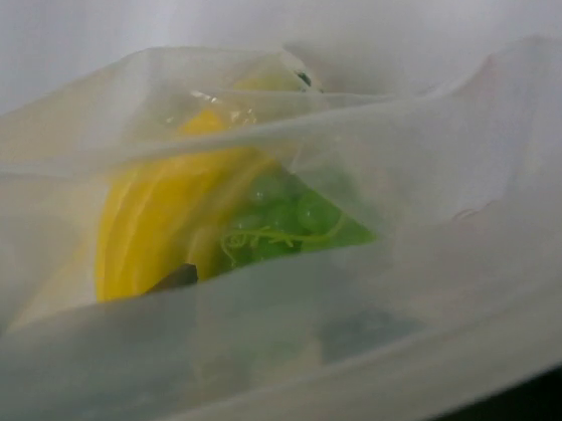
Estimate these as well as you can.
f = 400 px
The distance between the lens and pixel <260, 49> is 9 inches.
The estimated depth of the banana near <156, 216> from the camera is 8 inches.
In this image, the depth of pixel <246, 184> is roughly 8 inches.
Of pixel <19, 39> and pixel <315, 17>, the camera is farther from pixel <19, 39>.
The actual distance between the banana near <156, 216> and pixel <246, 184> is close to 2 inches.
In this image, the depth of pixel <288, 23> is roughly 8 inches.
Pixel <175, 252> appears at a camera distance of 8 inches.
